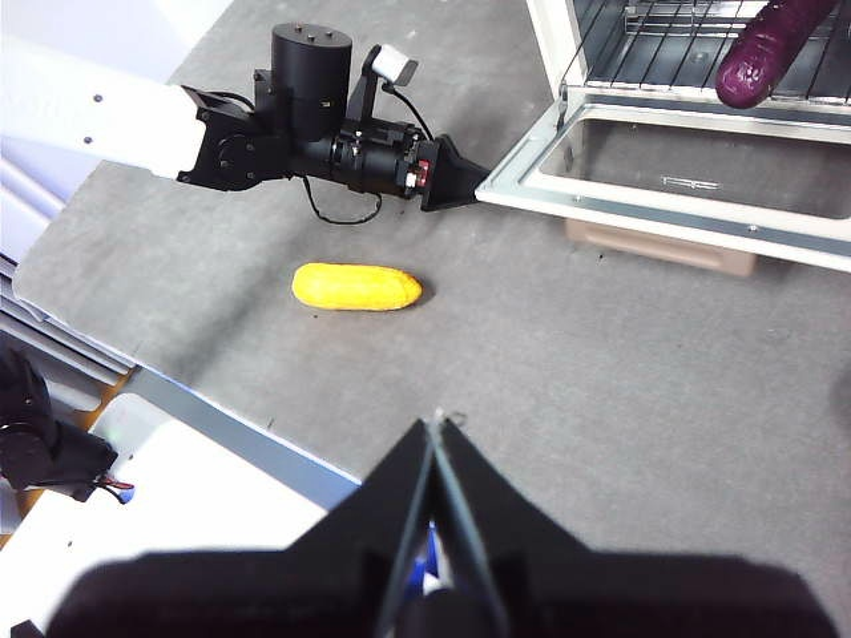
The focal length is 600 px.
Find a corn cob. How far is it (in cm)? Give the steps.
Location: (357, 285)
Opposite edges: (356, 309), (357, 264)
Size in the image = sqrt((357 - 356)^2 + (309 - 264)^2) = 45 px
Actual size ≈ 4.1 cm
Distance = focal length * actual size / size in the image = 600 * 4.1 / 45 = 54.7 cm
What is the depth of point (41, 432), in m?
0.506
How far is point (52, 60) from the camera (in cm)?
36.2
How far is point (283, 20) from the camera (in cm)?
87.3
